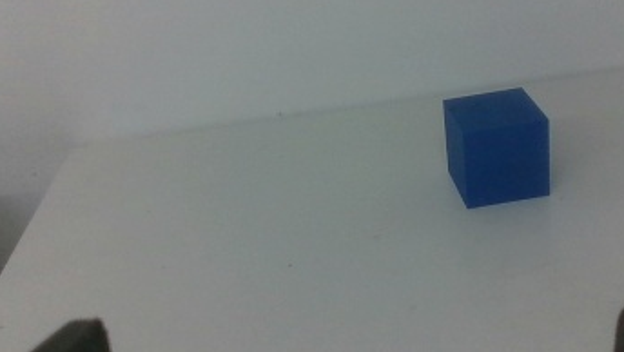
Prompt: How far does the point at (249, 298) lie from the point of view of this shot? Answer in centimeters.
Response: 45.0 cm.

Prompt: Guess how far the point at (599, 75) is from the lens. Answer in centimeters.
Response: That's 63.7 cm.

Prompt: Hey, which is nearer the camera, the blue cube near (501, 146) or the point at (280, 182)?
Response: The blue cube near (501, 146) is closer to the camera.

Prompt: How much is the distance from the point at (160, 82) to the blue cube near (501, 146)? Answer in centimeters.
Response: 29.8 cm or so.

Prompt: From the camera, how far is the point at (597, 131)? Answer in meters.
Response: It's 0.554 m away.

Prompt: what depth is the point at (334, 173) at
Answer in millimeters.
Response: 564 mm.

